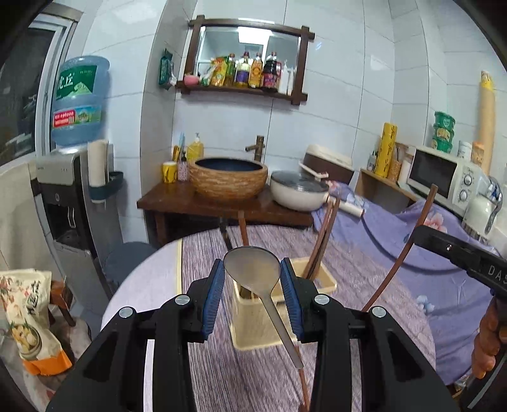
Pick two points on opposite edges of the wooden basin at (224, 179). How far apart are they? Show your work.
Real size ≈ 34.4 cm
Edges: (189, 179), (266, 179)
Size in pixels = 266 - 189 = 77 px
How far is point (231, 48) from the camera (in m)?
0.858
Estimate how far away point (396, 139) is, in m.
0.994
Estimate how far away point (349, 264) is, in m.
0.535
